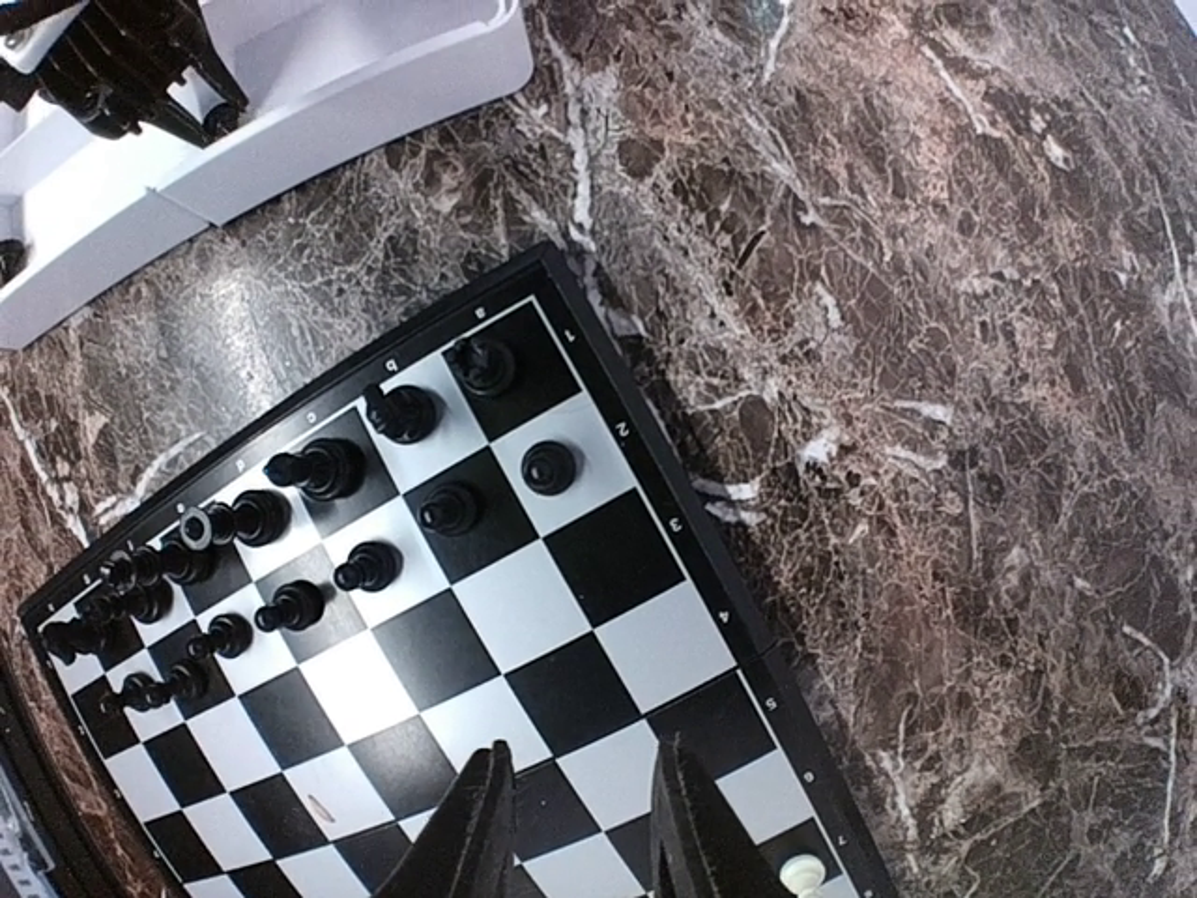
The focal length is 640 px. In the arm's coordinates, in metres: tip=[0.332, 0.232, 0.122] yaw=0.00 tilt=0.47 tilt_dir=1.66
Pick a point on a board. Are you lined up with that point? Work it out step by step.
Board: at (588, 627)
Spot straight below the gripper: (598, 630)
Gap right in the picture: about -0.003 m
Gap up in the picture: about 0.001 m
Picture right, in the arm's axes = (cos(yaw), sin(yaw)) = (cos(0.00), sin(0.00)) = (1.000, 0.000)
Picture up, in the arm's axes = (-sin(yaw), cos(yaw)) = (0.000, 1.000)
Move = gap right * picture right + gap up * picture up = -0.003 * (1.000, 0.000) + 0.001 * (0.000, 1.000) = (-0.003, 0.001) m
New position = tip + move = (0.332, 0.232) + (-0.003, 0.001) = (0.329, 0.233) m
Distance to move = sqrt((-0.003)^2 + 0.001^2) = 0.003 m
Lined up (within 0.02 m)? 0.003 < 0.02, so yes
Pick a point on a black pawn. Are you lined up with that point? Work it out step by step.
Black pawn: at (371, 569)
Spot straight below the gripper: (598, 630)
Gap right in the picture: about -0.067 m
Gap up in the picture: about 0.019 m
Picture right, in the arm's axes = (cos(yaw), sin(yaw)) = (cos(0.00), sin(0.00)) = (1.000, 0.000)
Picture up, in the arm's axes = (-sin(yaw), cos(yaw)) = (0.000, 1.000)
Move = gap right * picture right + gap up * picture up = -0.067 * (1.000, 0.000) + 0.019 * (0.000, 1.000) = (-0.067, 0.019) m
New position = tip + move = (0.332, 0.232) + (-0.067, 0.019) = (0.265, 0.251) m
Distance to move = sqrt((-0.067)^2 + 0.019^2) = 0.070 m
Lined up (within 0.02 m)? 0.070 >= 0.02, so no
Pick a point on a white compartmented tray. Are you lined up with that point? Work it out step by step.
White compartmented tray: at (376, 83)
Spot straight below the gripper: (598, 630)
Gap right in the picture: about -0.066 m
Gap up in the picture: about 0.167 m
Picture right, in the arm's axes = (cos(yaw), sin(yaw)) = (cos(0.00), sin(0.00)) = (1.000, 0.000)
Picture up, in the arm's axes = (-sin(yaw), cos(yaw)) = (0.000, 1.000)
Move = gap right * picture right + gap up * picture up = -0.066 * (1.000, 0.000) + 0.167 * (0.000, 1.000) = (-0.066, 0.167) m
New position = tip + move = (0.332, 0.232) + (-0.066, 0.167) = (0.266, 0.399) m
Distance to move = sqrt((-0.066)^2 + 0.167^2) = 0.180 m
Lined up (within 0.02 m)? 0.180 >= 0.02, so no
